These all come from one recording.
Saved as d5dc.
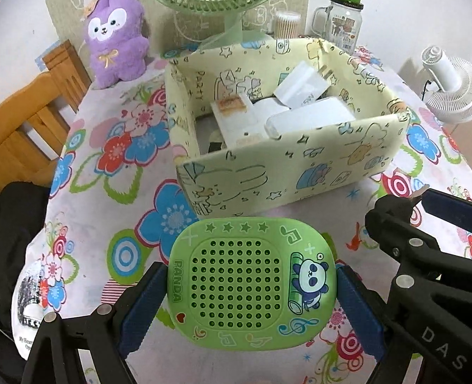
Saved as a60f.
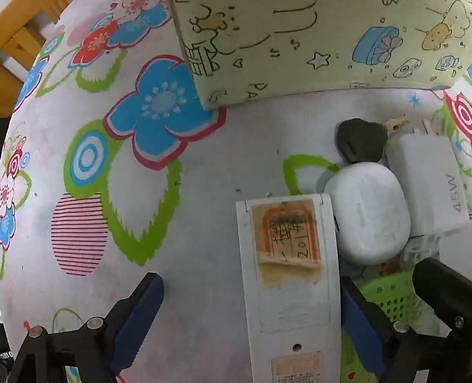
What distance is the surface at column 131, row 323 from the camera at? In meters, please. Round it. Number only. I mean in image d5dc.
0.07
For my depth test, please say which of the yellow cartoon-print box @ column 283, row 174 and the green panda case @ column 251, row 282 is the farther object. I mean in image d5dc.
yellow cartoon-print box
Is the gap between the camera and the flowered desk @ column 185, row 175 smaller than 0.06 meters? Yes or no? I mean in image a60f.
no
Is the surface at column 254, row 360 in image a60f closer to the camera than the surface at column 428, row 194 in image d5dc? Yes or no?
yes
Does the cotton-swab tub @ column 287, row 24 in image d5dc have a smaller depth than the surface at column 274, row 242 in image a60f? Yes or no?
no
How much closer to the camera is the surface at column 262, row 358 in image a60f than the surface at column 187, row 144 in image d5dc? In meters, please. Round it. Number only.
0.05
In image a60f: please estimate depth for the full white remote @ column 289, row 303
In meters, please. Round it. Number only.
0.09
